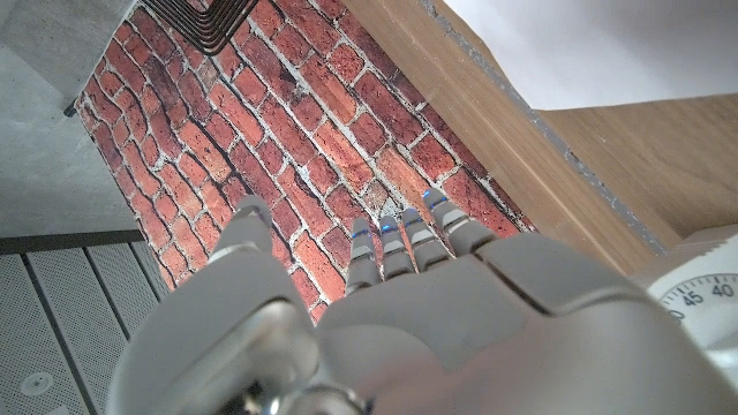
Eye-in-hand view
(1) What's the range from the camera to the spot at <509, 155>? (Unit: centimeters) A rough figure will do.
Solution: About 36 cm
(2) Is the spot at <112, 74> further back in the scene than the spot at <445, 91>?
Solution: Yes
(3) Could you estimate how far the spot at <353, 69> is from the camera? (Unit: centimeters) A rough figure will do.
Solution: About 58 cm
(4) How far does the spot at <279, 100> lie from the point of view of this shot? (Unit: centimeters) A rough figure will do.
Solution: About 63 cm
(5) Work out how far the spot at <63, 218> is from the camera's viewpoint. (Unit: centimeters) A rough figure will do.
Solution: About 119 cm
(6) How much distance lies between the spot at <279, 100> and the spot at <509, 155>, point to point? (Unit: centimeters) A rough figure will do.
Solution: About 53 cm
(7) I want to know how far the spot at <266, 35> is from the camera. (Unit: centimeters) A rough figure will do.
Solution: About 63 cm
